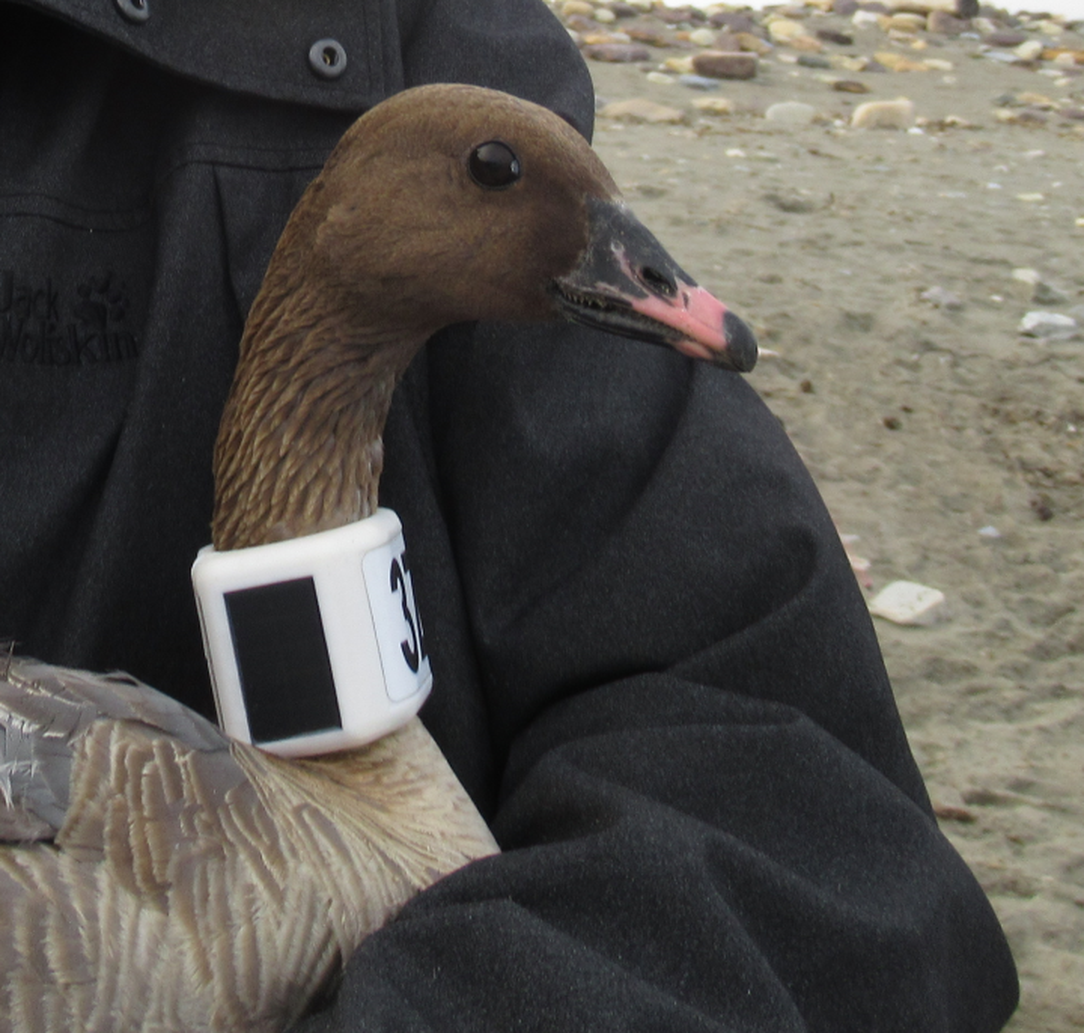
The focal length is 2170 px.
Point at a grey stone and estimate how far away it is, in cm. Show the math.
Location: (724, 65)
Opposite edges: (693, 63), (756, 67)
Size in the image = sqrt((756 - 693)^2 + (67 - 63)^2) = 63 px
Physical size: about 10.3 cm
Depth = focal length * physical size / size in the image = 2170 * 10.3 / 63 = 354.8 cm
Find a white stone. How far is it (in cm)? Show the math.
Location: (908, 603)
Opposite edges: (870, 603), (943, 604)
Size in the image = sqrt((943 - 870)^2 + (604 - 603)^2) = 73 px
Physical size: about 5.2 cm
Depth = focal length * physical size / size in the image = 2170 * 5.2 / 73 = 154.6 cm
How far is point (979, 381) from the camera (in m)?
1.90
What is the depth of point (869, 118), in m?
3.21
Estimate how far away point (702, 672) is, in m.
1.06
